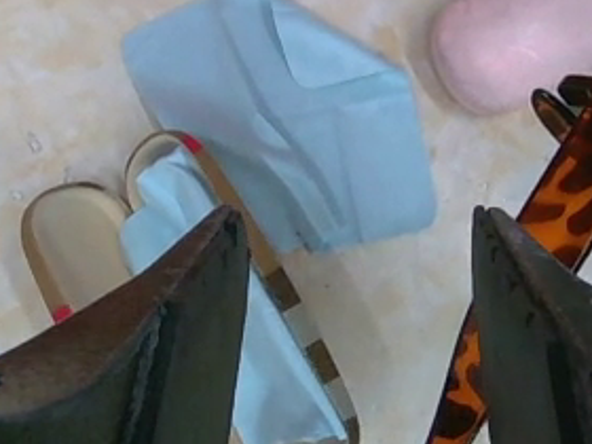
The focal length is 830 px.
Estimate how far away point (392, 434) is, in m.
0.374
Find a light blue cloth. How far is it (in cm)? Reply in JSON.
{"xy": [309, 121], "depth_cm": 40.1}
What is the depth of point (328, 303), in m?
0.384
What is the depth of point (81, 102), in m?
0.392
